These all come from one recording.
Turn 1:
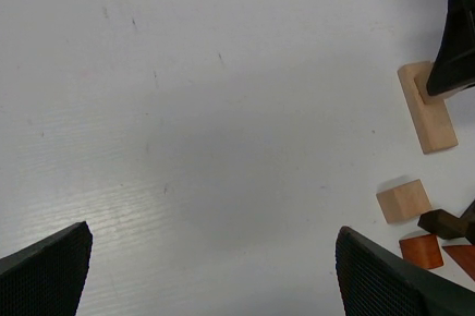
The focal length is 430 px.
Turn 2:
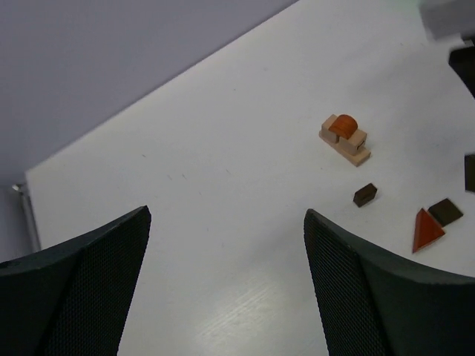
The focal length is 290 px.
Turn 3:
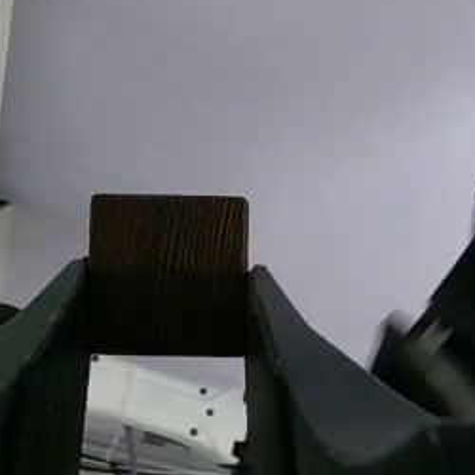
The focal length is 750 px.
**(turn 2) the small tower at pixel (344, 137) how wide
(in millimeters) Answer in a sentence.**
The breadth of the small tower at pixel (344, 137) is about 52 millimetres.

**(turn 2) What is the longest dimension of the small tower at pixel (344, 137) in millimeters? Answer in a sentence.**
The longest side of the small tower at pixel (344, 137) is approximately 89 millimetres.

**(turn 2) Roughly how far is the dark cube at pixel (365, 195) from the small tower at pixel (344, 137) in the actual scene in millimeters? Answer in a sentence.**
Measured point to point, the dark cube at pixel (365, 195) and the small tower at pixel (344, 137) are 95 millimetres apart.

